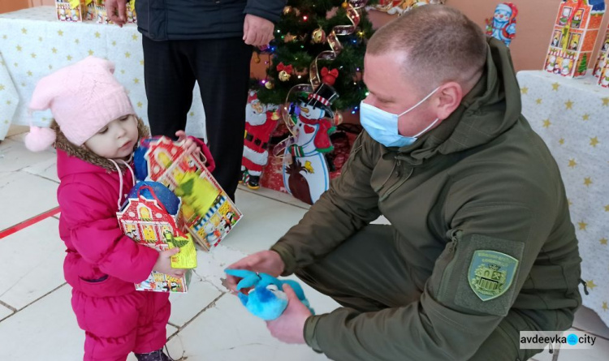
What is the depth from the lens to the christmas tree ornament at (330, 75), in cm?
225.0
